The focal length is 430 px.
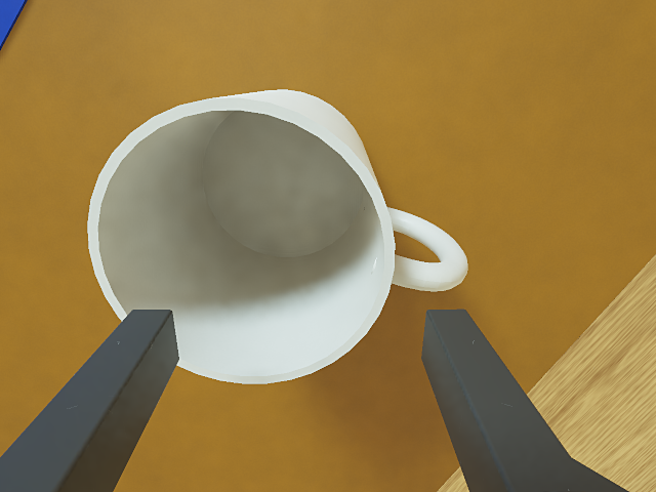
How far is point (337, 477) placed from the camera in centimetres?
29.9

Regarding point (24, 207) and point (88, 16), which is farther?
point (24, 207)

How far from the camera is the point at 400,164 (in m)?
0.219

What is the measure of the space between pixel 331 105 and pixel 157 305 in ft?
0.409

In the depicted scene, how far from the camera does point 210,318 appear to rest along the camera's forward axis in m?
0.164

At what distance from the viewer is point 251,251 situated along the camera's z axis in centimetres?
23.1

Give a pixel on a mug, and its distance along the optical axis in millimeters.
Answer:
(255, 235), 230 millimeters

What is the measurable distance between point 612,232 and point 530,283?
0.049m

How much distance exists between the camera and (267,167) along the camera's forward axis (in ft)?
0.712

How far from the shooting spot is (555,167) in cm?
21.8

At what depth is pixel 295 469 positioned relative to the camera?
0.975ft

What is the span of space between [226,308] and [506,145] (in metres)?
0.157

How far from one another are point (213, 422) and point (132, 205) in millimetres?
193

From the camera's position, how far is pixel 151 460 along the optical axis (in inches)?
11.71

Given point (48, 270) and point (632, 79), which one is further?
point (48, 270)

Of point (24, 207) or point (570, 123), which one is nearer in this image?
point (570, 123)

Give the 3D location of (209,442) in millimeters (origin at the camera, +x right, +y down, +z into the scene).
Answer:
(-81, 134, 290)

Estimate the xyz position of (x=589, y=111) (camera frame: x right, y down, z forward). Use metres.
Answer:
(0.127, -0.066, 0.207)
